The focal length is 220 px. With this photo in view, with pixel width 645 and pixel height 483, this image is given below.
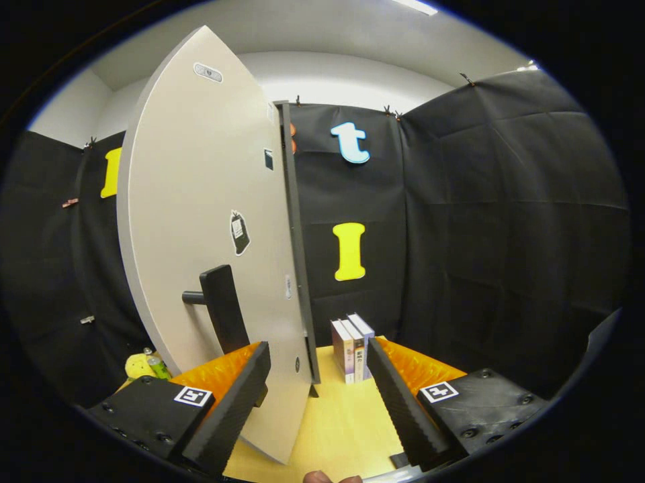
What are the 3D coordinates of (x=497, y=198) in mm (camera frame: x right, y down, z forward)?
(536, -157, 505)

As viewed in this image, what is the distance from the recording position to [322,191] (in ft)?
2.862

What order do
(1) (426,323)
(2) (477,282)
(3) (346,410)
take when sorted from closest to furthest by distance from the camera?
(3) (346,410), (2) (477,282), (1) (426,323)

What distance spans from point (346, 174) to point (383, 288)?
0.590 metres

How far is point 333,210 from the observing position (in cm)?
88.5

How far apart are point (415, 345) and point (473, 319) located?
1.307 ft

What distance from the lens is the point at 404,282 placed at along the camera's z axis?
96.0cm

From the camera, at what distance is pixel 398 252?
93.5cm

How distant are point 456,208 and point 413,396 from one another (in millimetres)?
791

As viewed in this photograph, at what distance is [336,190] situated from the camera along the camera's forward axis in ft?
2.887

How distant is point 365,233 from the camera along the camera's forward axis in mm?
910

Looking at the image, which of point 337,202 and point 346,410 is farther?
point 337,202

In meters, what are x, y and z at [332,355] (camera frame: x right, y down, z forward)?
(0.042, 0.486, 0.714)

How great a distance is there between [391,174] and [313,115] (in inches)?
18.49

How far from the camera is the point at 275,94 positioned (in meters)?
0.831

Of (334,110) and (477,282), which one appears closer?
(477,282)

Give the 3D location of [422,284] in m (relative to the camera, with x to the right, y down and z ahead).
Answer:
(0.439, 0.213, 0.880)

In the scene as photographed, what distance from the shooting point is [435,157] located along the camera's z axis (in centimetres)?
72.9

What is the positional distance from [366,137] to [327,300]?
85.3 centimetres

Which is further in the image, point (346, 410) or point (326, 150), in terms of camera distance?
point (326, 150)

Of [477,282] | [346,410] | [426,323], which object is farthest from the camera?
[426,323]

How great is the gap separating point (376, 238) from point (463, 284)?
42.3 centimetres

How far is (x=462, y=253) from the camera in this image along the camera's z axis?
67.5 cm
